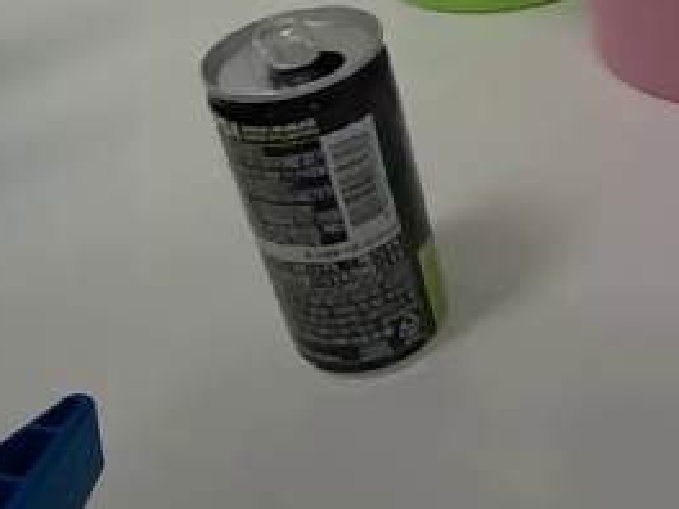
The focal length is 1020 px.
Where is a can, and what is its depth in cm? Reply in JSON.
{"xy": [312, 129], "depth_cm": 26.7}
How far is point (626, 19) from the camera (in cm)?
42.1
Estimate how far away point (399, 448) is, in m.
0.289
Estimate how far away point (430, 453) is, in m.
0.285
